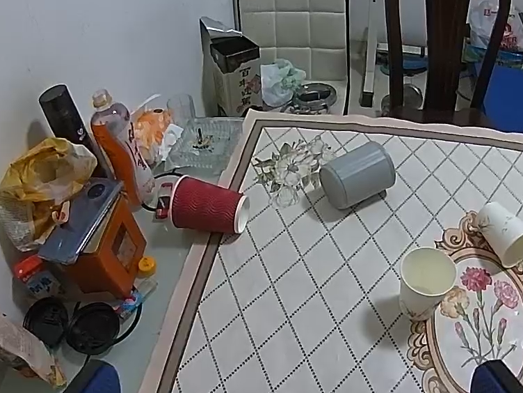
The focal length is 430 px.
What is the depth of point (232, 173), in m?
0.79
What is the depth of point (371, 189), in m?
0.68
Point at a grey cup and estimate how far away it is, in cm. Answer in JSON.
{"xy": [357, 176], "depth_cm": 66.3}
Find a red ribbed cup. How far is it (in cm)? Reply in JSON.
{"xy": [210, 204], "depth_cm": 65.2}
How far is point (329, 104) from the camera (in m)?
1.43
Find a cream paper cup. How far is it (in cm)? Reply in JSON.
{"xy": [425, 282], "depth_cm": 51.7}
